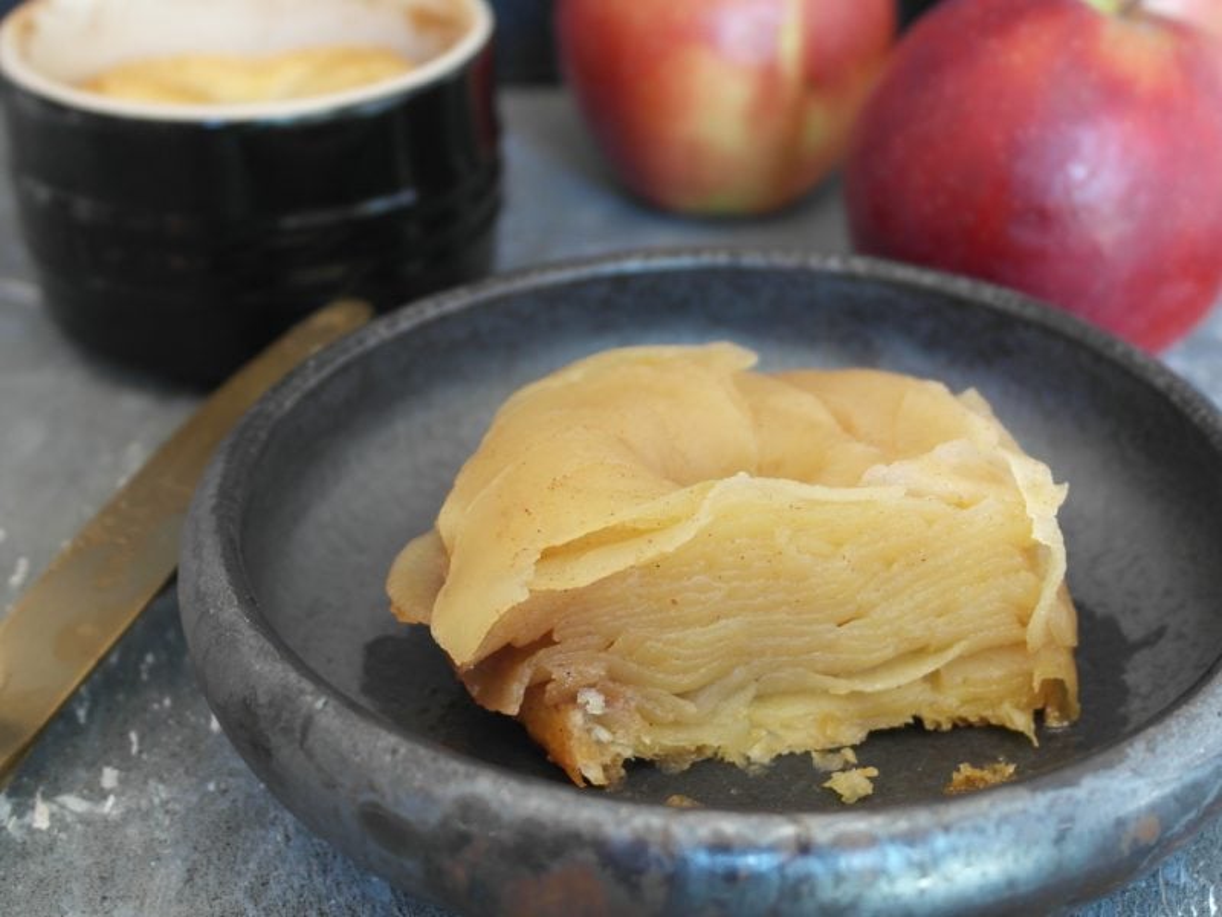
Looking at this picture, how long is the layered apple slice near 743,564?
Roughly 9.0 cm
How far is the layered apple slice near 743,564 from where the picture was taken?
Roughly 29.0 cm
